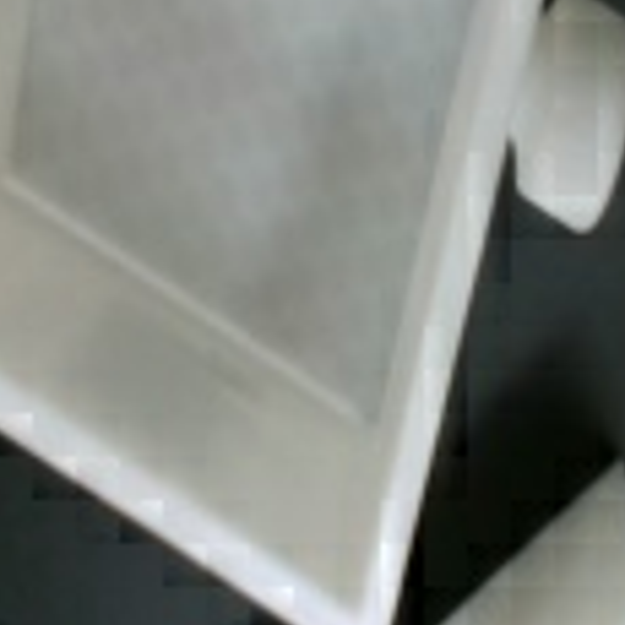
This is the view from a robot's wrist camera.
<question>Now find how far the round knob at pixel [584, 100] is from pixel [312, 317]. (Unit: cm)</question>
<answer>About 6.1 cm.</answer>
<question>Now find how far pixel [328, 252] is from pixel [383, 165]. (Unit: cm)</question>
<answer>About 1.4 cm.</answer>
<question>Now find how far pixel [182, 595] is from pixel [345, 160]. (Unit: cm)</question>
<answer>About 6.3 cm.</answer>
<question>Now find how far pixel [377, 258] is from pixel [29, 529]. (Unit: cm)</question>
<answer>About 8.1 cm.</answer>
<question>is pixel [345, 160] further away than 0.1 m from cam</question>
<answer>Yes.</answer>
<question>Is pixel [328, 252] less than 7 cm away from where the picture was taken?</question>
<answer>No.</answer>
